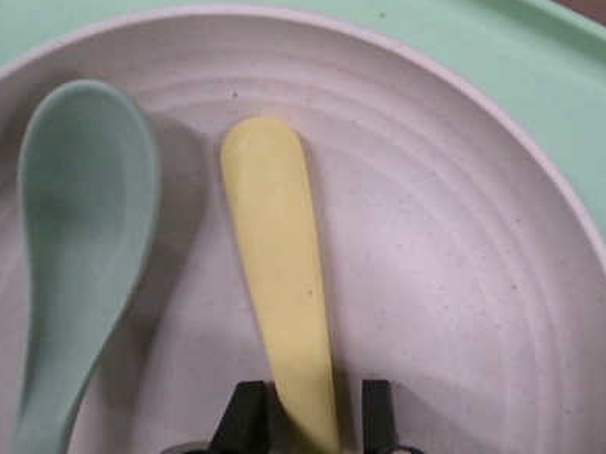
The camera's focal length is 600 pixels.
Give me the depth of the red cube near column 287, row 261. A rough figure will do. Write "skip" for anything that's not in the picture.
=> skip
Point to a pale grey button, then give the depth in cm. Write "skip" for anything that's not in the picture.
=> skip
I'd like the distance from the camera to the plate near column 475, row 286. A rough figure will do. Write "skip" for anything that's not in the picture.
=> 16 centimetres
